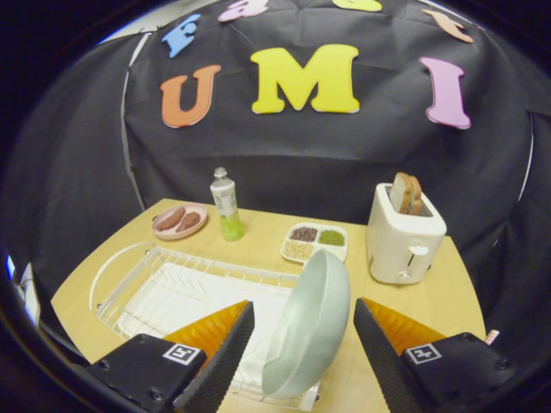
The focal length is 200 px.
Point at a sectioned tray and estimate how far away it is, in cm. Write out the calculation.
Location: (315, 241)
Edge pixels: (284, 240), (347, 249)
Apparent size = √((347 - 284)² + (249 - 240)²) = 64 px
Actual size ≈ 17.1 cm
Distance = focal length · actual size / apparent size = 200 · 17.1 / 64 = 53.4 cm
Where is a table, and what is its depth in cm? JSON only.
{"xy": [440, 295], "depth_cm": 36.5}
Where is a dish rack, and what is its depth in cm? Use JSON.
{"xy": [174, 291], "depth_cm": 36.5}
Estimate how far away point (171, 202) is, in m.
0.83
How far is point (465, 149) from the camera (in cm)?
49.6
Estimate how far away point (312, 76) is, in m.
0.48
